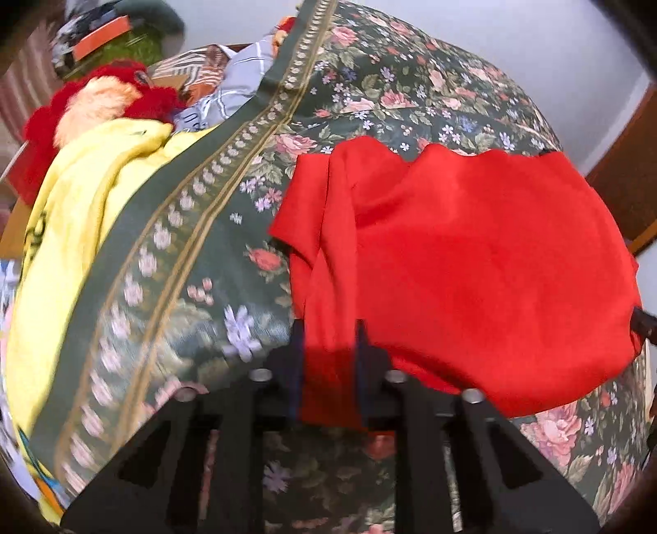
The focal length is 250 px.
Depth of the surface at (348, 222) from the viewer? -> 0.139 meters
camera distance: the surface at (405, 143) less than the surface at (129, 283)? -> No
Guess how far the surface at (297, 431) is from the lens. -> 0.093 meters
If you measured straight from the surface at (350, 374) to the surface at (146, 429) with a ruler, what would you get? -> 0.083 meters
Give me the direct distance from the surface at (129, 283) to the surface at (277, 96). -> 0.297 meters
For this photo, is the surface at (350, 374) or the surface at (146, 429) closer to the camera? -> The surface at (146, 429)
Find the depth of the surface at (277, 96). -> 0.279 meters
